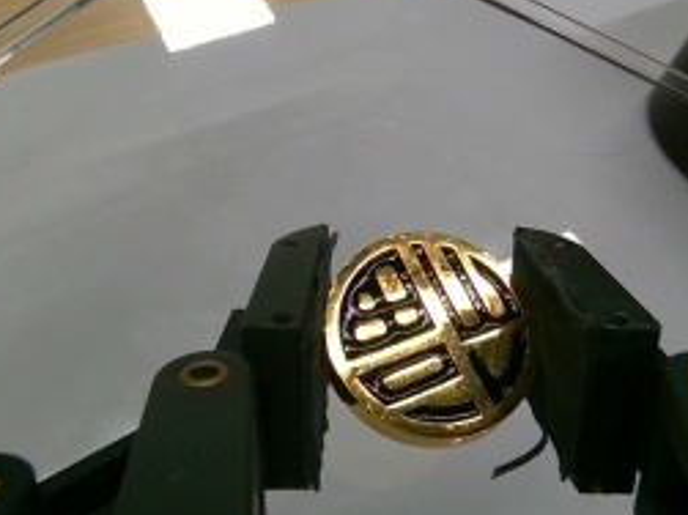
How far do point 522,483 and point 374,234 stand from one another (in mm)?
99

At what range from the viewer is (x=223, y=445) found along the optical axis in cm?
5.9

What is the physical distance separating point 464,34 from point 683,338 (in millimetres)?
173

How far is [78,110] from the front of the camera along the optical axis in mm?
244

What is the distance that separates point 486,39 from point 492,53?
0.41 inches

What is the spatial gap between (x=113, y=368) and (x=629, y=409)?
0.16 meters

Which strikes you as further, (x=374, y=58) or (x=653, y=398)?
(x=374, y=58)

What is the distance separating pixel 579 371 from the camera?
76 millimetres

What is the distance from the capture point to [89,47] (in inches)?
10.33

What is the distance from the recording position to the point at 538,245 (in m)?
0.09

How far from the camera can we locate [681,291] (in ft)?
0.73

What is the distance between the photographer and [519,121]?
260 mm

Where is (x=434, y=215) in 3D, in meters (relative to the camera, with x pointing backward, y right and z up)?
(-0.231, 0.036, 0.017)

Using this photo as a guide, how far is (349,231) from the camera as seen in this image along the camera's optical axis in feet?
0.74

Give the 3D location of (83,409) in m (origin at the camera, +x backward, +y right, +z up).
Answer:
(-0.186, -0.080, -0.047)

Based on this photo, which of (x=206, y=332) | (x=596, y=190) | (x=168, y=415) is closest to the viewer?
(x=168, y=415)

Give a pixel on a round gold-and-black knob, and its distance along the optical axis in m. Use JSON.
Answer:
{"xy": [426, 338], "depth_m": 0.090}
